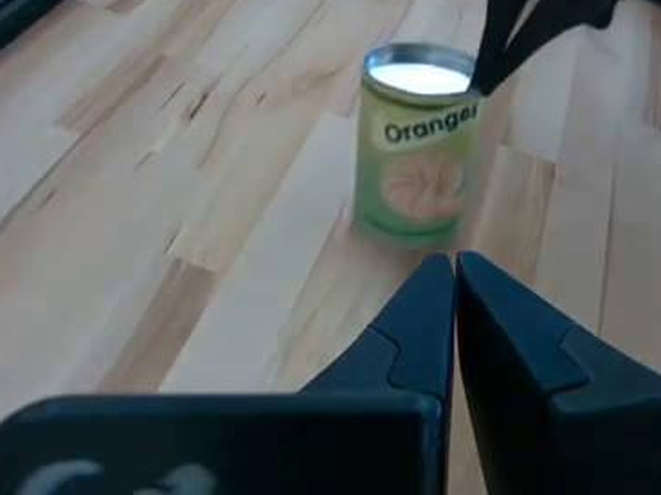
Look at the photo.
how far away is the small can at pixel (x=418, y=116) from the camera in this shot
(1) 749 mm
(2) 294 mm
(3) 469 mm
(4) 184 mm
2
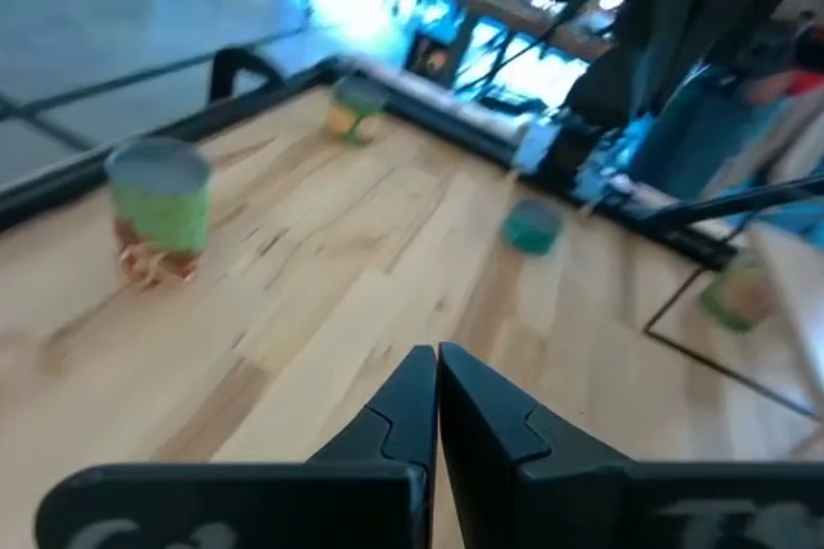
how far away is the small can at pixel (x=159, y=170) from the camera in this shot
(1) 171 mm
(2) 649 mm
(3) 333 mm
3
